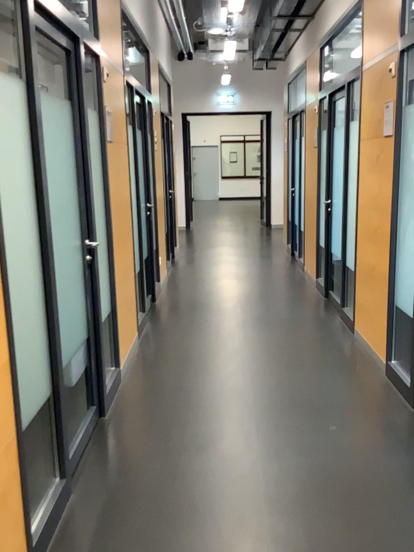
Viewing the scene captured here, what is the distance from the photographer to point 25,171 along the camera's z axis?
97.6 inches

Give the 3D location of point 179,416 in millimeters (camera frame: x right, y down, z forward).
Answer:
(-161, 813, 3831)

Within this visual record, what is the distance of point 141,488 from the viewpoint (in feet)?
9.75

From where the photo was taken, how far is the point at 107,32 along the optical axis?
168 inches

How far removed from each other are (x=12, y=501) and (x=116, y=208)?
2467mm

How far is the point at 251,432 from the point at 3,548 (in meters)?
1.74

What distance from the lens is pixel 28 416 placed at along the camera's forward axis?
2.44 meters

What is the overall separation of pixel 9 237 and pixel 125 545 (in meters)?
1.24

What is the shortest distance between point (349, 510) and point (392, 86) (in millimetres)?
2693

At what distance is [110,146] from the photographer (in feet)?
13.8

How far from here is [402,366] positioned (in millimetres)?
4054

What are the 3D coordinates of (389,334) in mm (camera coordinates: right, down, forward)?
(1211, 388, 4354)

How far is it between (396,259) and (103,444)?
7.06 ft

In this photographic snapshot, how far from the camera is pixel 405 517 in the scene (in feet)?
8.68

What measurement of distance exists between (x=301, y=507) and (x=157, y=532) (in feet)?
2.03

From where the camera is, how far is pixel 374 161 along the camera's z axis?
4571 millimetres

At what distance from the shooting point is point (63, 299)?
310 cm

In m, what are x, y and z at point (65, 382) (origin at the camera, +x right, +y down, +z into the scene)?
(-0.63, 0.48, 3.00)
